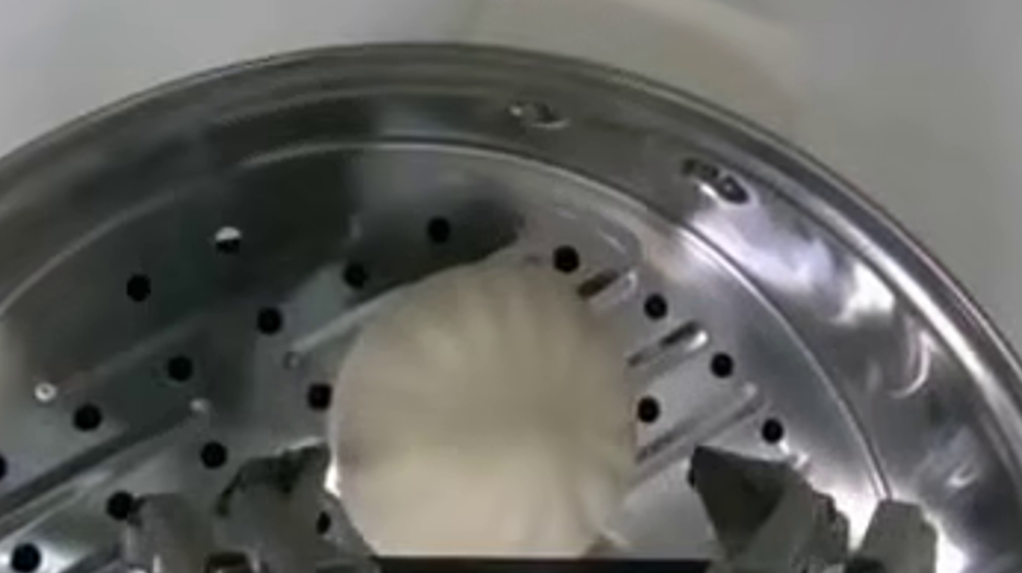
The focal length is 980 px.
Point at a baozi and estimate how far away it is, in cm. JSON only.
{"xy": [485, 406], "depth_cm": 21.2}
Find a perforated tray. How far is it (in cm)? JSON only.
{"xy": [78, 459], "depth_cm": 23.7}
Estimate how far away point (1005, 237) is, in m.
0.464
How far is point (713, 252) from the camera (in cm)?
25.9
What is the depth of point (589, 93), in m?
0.203
